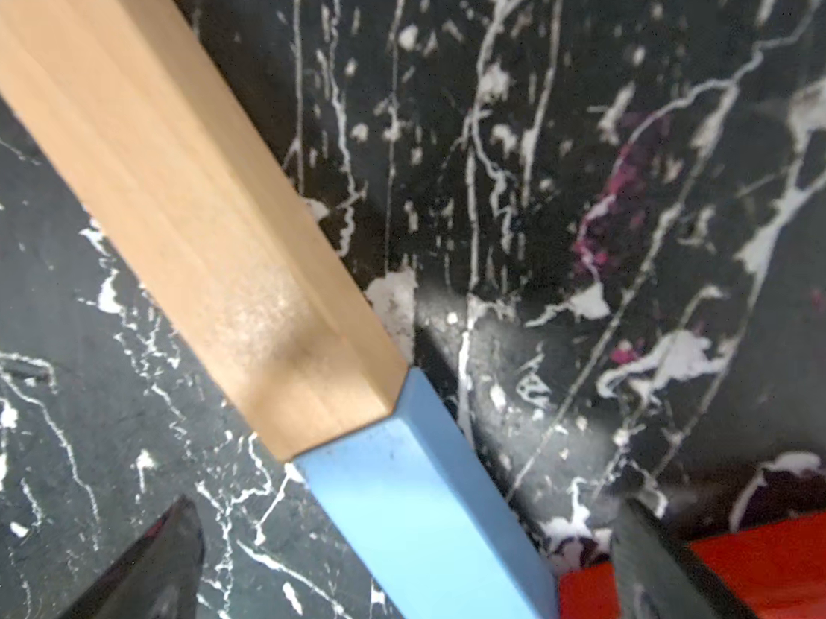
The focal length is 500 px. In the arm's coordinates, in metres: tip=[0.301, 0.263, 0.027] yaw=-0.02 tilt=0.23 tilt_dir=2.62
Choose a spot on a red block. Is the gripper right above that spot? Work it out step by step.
Red block: at (825, 574)
Where the gripper would land: (415, 516)
Gap right in the image ≈ 0.072 m
Gap up in the image ≈ 0.001 m
Image right, in the arm's axes = (cos(yaw), sin(yaw)) = (cos(-0.02), sin(-0.02)) = (1.000, -0.020)
Image up, in the arm's axes = (-sin(yaw), cos(yaw)) = (0.020, 1.000)
Move = gap right × image right + gap up × image up = 0.072 × (1.000, -0.020) + 0.001 × (0.020, 1.000) = (0.072, 0.000) m
New position = tip + move = (0.301, 0.263) + (0.072, 0.000) = (0.373, 0.263) m
Distance to move = √(0.072² + 0.000²) = 0.072 m
Lined up (within 0.02 m)? 0.072 ≥ 0.02, so no
